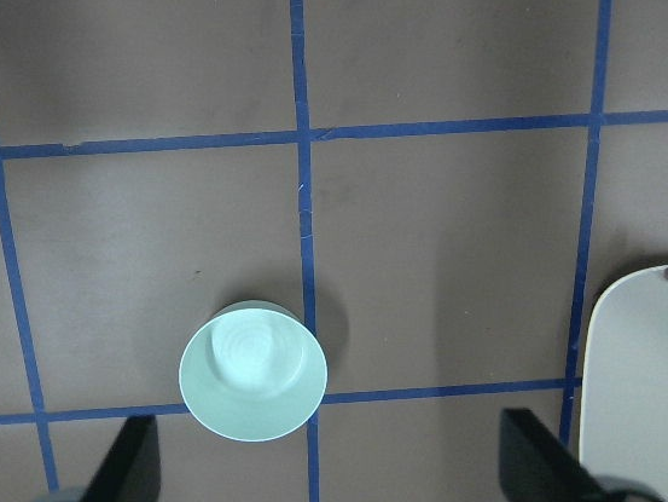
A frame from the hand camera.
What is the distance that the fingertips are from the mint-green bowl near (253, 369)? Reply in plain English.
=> The mint-green bowl near (253, 369) sits 34.7 cm from the gripper's fingertips.
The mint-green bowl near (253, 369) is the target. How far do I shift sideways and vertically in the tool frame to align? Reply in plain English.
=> The alignment correction needed for the mint-green bowl near (253, 369) in the gripper's frame is 4.0 cm to the left and 11.0 cm down.
